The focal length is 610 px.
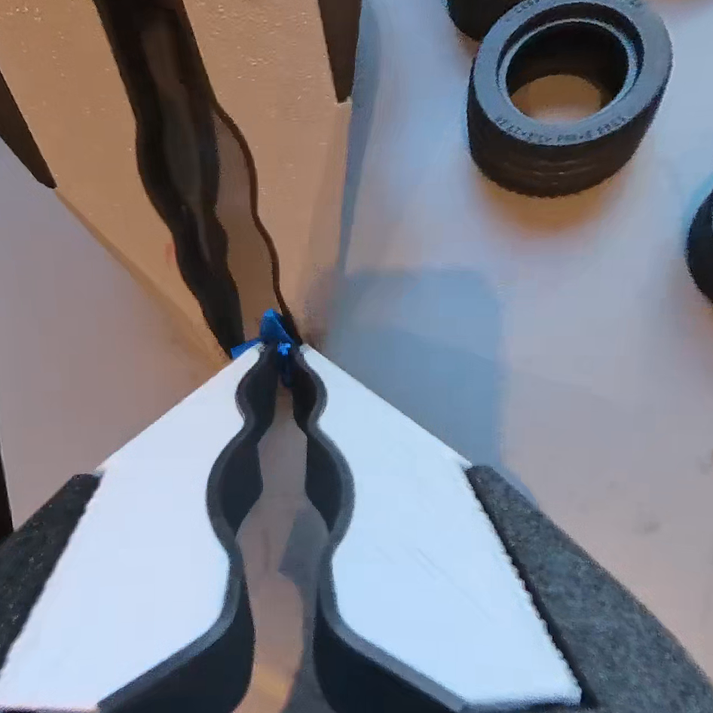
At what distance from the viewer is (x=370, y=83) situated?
0.619ft

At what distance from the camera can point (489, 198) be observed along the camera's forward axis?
173 millimetres

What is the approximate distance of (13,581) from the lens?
0.069 m

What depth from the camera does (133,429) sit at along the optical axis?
171 millimetres

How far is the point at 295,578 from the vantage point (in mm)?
153

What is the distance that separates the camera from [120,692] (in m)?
0.058

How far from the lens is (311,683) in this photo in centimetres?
14.5
